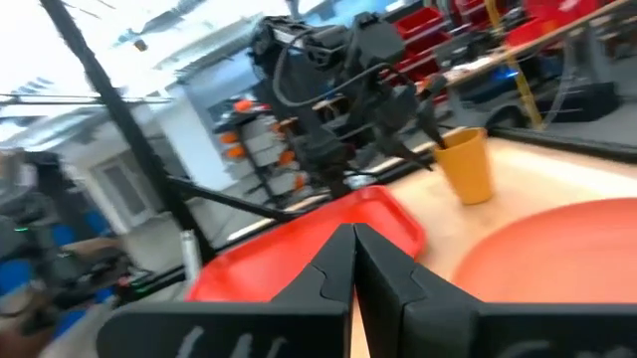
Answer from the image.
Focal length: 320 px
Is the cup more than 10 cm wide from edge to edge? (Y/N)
N.
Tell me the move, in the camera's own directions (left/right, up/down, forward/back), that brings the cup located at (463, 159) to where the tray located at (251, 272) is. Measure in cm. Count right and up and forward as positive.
[-33.9, -20.9, +15.9]
